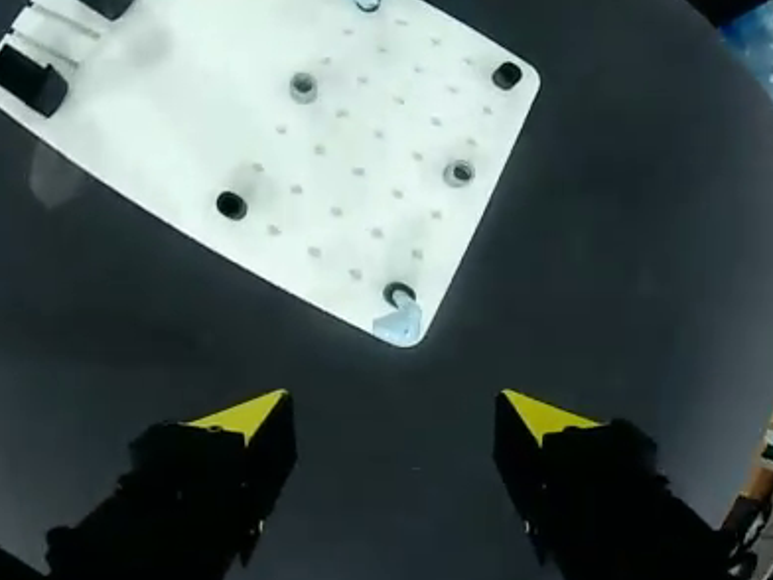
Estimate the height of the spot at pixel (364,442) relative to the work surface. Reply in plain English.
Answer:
The spot at pixel (364,442) is 0.000 m above the work surface.
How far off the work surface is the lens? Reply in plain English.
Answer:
The camera is 0.186 m above the work surface.
